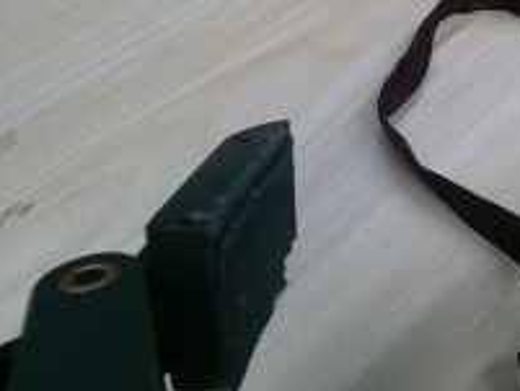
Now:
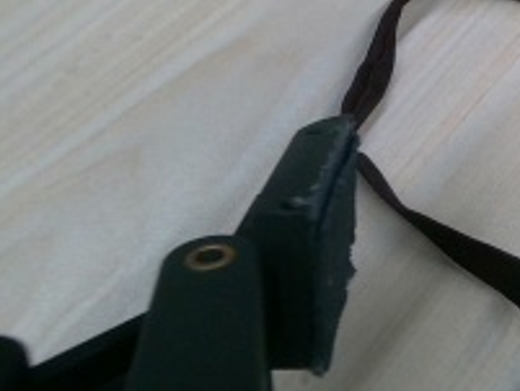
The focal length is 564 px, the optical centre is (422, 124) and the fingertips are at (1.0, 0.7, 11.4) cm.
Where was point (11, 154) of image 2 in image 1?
[110, 109]
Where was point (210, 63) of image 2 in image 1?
[276, 54]
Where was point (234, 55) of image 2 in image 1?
[296, 49]
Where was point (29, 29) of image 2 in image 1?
[137, 19]
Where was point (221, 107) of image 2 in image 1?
[281, 88]
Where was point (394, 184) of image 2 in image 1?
[422, 158]
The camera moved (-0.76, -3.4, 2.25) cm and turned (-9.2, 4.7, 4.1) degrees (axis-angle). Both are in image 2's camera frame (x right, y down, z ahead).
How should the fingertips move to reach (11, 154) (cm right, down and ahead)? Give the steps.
Same point in image 1: (110, 109)
Lens distortion: small
Corrected for the turn = (110, 109) rotated by (9.2, -4.7, -4.1) degrees = (38, 40)
Parallax in y = 40 - 154 = -114 px
Pixels from centre = 40 - 124 = -84 px
Depth = (focal length · move down - pixels from centre · move ahead) / parallax = (564 · (-3.4) - (-84) · 2.25) / (-114) = (-1917.6 - (-189)) / (-114) = -1728.6 / (-114) = 15.2 cm
Right of the camera = (x - centre x) · depth / focal length = (11 - 422) · 15.2 / 564 = -11.1 cm
Down from the camera = (y - centre y) · depth / focal length = (154 - 124) · 15.2 / 564 = 0.8 cm
Offset = (right, down, depth) - fingertips = (-11.1, 0.8, 15.2) - (1.0, 0.7, 11.4) = (-12.1, 0.1, 3.8) cm
If I closed now, would that point be between the fingertips? no
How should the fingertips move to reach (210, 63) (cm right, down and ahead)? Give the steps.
Same point in image 1: (276, 54)
Lens distortion: small
Corrected for the turn = (276, 54) rotated by (9.2, -4.7, -4.1) degrees = (211, -31)
Parallax in y = -31 - 63 = -94 px
Pixels from centre = -31 - 124 = -155 px
Depth = (focal length · move down - pixels from centre · move ahead) / parallax = (564 · (-3.4) - (-155) · 2.25) / (-94) = (-1917.6 - (-348.75)) / (-94) = -1568.85 / (-94) = 16.7 cm
Right of the camera = (x - centre x) · depth / focal length = (210 - 422) · 16.7 / 564 = -6.3 cm
Down from the camera = (y - centre y) · depth / focal length = (63 - 124) · 16.7 / 564 = -1.8 cm
Offset = (right, down, depth) - fingertips = (-6.3, -1.8, 16.7) - (1.0, 0.7, 11.4) = (-7.3, -2.5, 5.3) cm
If I closed now, would that point be between the fingertips? no
